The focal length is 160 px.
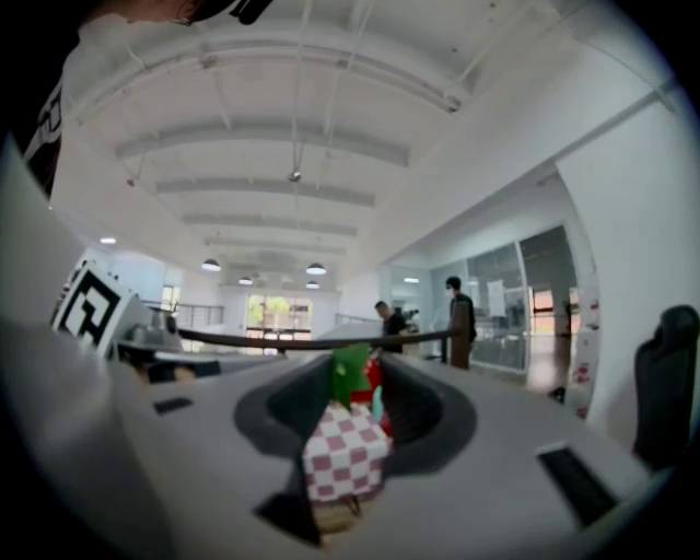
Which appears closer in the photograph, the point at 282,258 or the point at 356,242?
the point at 356,242

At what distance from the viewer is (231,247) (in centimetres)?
528.3

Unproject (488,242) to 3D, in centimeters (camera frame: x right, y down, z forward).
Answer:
(272.8, -68.5, 279.3)

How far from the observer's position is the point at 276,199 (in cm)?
356.7

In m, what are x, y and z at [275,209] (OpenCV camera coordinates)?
(-2.144, -1.776, 3.972)

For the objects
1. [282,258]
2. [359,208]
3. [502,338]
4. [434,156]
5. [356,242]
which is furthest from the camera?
[282,258]

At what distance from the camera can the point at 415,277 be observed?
454.2cm

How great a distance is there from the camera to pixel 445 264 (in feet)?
13.340

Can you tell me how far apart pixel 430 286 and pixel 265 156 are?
16.485 feet

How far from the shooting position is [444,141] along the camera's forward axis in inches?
62.65

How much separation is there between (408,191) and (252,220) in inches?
168.63

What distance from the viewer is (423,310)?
434.8cm

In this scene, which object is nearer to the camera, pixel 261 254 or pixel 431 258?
pixel 431 258

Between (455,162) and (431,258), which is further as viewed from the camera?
(431,258)

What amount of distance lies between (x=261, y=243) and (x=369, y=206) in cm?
406.6

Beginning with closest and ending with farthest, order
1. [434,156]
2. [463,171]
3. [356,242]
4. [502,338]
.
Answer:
[463,171] → [434,156] → [502,338] → [356,242]

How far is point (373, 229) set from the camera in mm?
3870

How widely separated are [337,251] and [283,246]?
2.005 metres

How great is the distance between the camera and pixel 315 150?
232.4 centimetres

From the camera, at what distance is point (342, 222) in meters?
4.774

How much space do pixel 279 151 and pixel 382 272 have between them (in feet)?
11.095

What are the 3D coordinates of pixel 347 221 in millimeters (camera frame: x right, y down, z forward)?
(-231, -1599, 4695)

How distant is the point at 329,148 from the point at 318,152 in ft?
1.685
